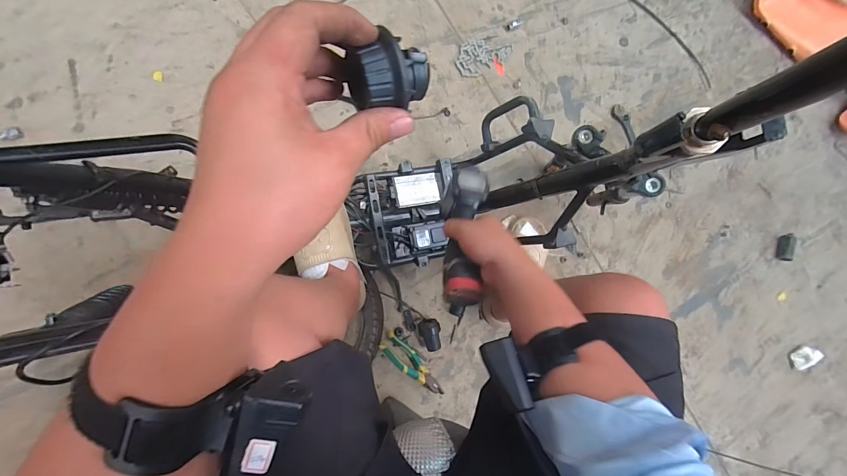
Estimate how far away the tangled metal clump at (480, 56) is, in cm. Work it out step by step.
Edge pixels: (458, 72), (511, 44)
Real span across the line of sight ≈ 16.3 cm
Span in pixels = √((511 − 458)² + (72 − 44)²) = 60 px
Focal length ≈ 360 px
Distance from the camera = focal length × real span / span in pixels = 360 × 16.3 / 60 = 97.8 cm
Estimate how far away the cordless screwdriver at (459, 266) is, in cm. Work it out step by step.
Edge pixels: (468, 166), (457, 324)
Real span across the line of sight ≈ 21.8 cm
Span in pixels = √((468 − 457)² + (324 − 166)²) = 158 px
Distance from the camera = focal length × real span / span in pixels = 360 × 21.8 / 158 = 49.7 cm
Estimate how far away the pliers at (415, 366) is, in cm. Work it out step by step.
Edge pixels: (382, 342), (441, 394)
Real span across the line of sight ≈ 18.5 cm
Span in pixels = √((441 − 382)² + (394 − 342)²) = 79 px
Distance from the camera = focal length × real span / span in pixels = 360 × 18.5 / 79 = 84.3 cm
